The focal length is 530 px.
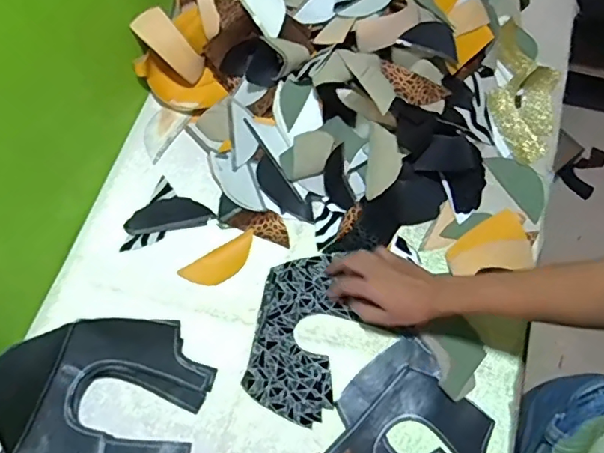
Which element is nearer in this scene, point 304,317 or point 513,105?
point 304,317

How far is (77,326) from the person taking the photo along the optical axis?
26.60 inches

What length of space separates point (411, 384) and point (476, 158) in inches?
12.21

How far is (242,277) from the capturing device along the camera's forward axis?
71.4 centimetres

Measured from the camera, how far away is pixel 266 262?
0.717m

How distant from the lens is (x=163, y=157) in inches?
30.86

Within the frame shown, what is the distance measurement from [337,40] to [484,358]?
444mm

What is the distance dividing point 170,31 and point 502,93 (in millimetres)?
485

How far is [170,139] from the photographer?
31.10 inches

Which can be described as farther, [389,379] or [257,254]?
[257,254]

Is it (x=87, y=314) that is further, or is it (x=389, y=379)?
(x=87, y=314)

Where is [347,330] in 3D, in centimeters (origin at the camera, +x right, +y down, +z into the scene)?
(6.0, 12.9, 66.9)

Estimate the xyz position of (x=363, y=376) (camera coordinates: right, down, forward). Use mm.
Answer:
(77, 180, 648)

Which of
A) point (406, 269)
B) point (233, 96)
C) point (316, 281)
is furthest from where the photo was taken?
point (233, 96)

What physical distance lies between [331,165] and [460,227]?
7.78 inches

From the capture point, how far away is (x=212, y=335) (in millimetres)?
688

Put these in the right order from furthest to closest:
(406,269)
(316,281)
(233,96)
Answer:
(233,96) > (316,281) > (406,269)

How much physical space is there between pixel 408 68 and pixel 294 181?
0.231 m

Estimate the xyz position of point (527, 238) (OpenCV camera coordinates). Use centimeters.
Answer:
(30.7, 1.7, 68.6)

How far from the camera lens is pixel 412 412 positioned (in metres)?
0.629

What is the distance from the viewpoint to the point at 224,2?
2.418 ft

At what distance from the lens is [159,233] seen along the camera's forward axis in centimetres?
74.1

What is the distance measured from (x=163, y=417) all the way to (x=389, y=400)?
0.263 meters
